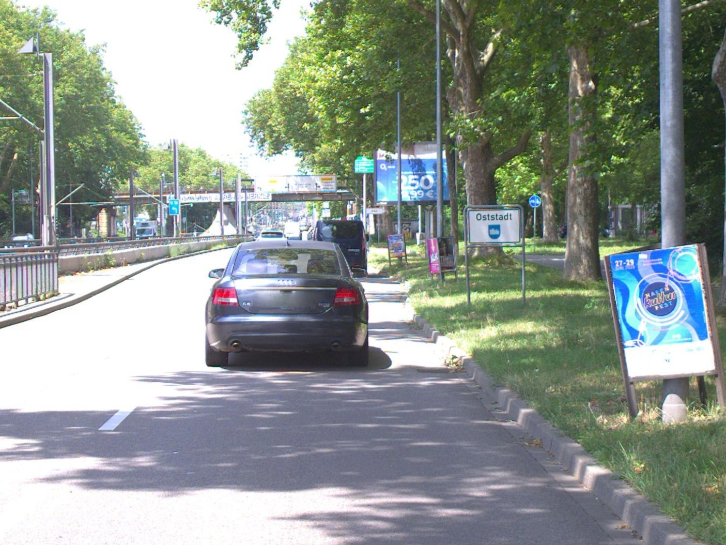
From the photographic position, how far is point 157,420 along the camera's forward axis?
44.9ft

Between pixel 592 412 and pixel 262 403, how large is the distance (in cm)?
339

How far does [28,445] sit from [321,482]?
260cm

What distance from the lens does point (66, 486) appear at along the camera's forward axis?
1024cm

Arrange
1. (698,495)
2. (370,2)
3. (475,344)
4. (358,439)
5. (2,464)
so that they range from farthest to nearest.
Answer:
(370,2) → (475,344) → (358,439) → (2,464) → (698,495)

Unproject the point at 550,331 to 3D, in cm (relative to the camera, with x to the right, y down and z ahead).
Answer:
(220, 69, 2090)

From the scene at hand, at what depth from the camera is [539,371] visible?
50.8 feet

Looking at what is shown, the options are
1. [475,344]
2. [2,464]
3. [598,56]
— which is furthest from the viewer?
[598,56]

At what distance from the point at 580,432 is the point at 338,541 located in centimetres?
417

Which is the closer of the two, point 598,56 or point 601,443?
point 601,443

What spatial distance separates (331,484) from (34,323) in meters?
17.1

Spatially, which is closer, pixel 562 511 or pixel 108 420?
pixel 562 511

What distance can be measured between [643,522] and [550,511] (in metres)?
0.59

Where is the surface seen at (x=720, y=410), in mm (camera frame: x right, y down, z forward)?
(2404, 922, 11978)

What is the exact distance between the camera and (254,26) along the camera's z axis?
52.3m

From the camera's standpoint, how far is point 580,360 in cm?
1699

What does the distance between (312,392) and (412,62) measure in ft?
153

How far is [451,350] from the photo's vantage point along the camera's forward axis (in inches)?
860

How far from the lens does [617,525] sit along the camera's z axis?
9.16 m

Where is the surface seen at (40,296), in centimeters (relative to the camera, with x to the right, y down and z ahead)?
(-621, 45, 3399)

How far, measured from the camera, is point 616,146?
1231 inches

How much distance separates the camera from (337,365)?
62.7 ft
